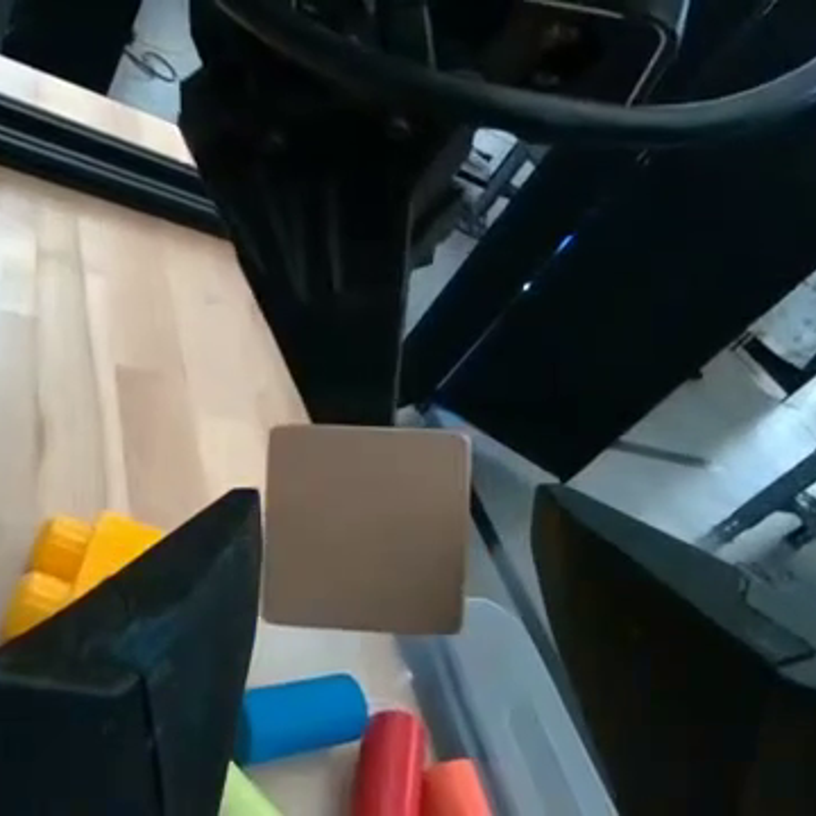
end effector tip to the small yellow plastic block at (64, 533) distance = 240 mm
